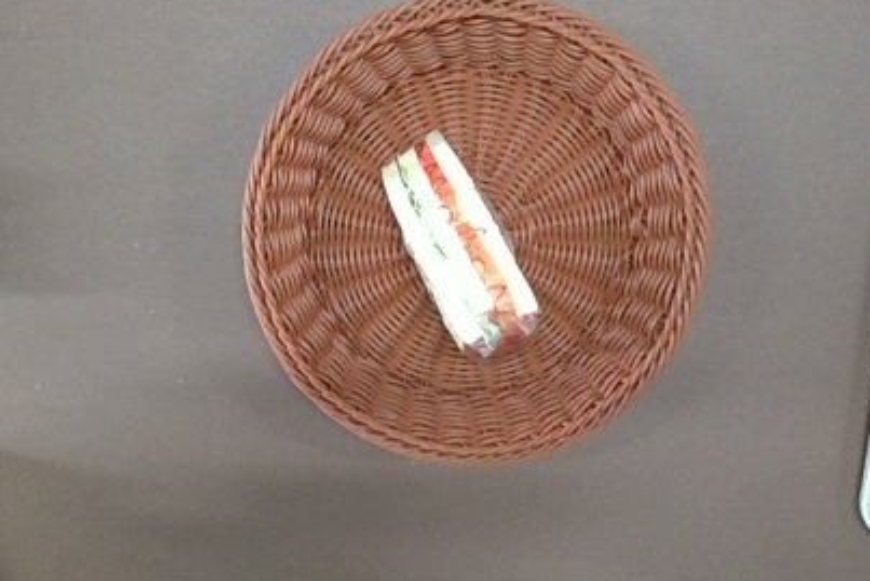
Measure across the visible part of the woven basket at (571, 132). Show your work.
True span ≈ 28.9 cm
Edges: (245, 225), (707, 225)
Span in the image = 707 - 245 = 462 px
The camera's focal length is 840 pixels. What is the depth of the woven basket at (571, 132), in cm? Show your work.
Distance = focal length · true span / span in the image = 840 · 28.9 / 462 = 52.5 cm
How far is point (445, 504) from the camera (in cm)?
62.6
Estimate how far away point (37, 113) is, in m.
0.563
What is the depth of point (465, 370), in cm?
59.1
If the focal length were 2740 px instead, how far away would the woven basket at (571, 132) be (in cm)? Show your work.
Distance = focal length · true span / span in the image = 2740 · 28.9 / 462 = 171.4 cm
